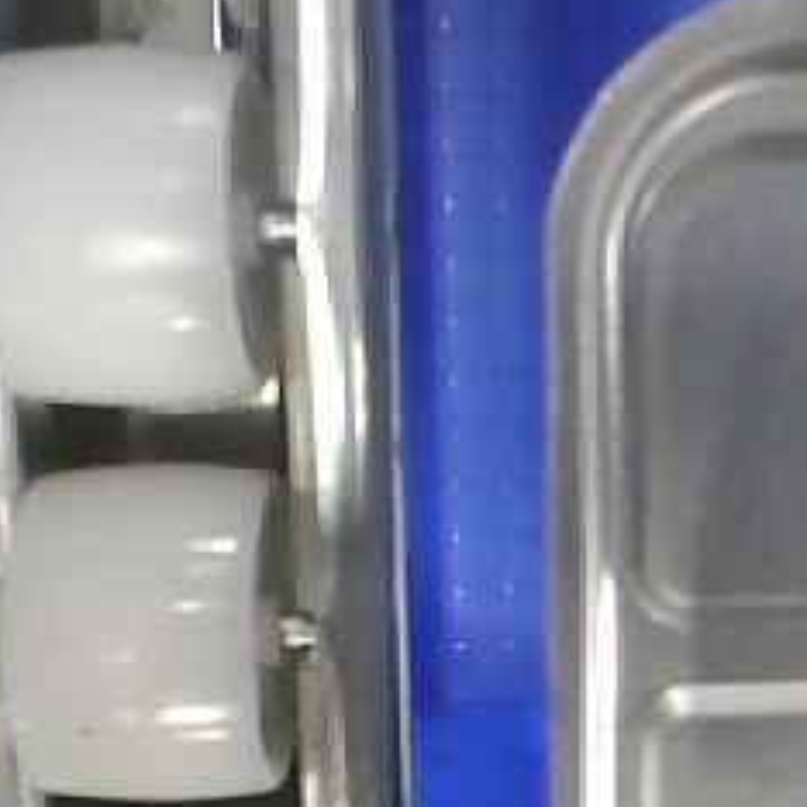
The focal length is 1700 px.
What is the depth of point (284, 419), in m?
0.161
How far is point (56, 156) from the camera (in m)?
0.141
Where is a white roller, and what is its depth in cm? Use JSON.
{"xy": [143, 612], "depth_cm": 15.0}
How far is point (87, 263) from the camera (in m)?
0.142
